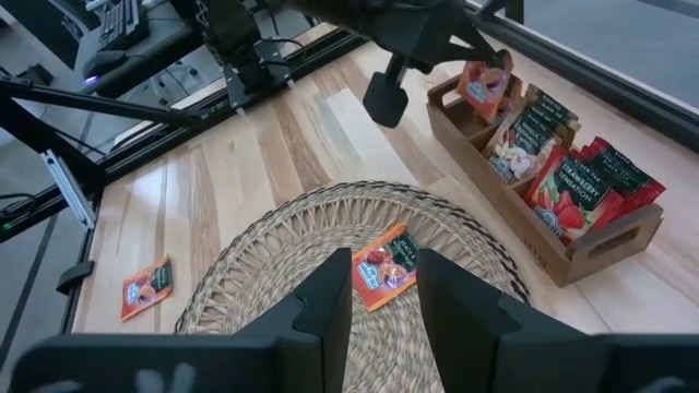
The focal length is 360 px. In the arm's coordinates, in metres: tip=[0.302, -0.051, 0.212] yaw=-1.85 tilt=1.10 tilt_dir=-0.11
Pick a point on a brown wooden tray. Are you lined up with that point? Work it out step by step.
Brown wooden tray: pixel (575, 260)
Spot straight below the gripper: below the picture
Error right in the picture: about 0.106 m
Error up in the picture: about 0.079 m
Picture right, in the arm's axes = (cos(yaw), sin(yaw)) = (cos(-1.85), sin(-1.85)) = (-0.276, -0.961)
Picture up, in the arm's axes = (-sin(yaw), cos(yaw)) = (0.961, -0.276)
Move = error right * picture right + error up * picture up = 0.106 * (-0.276, -0.961) + 0.079 * (0.961, -0.276) = (0.047, -0.124) m
Goal = tip + move = (0.302, -0.051) + (0.047, -0.124) = (0.349, -0.175) m
Distance to move = sqrt(0.047^2 + (-0.124)^2) = 0.133 m
Lined up (within 0.02 m)? 0.133 >= 0.02, so no
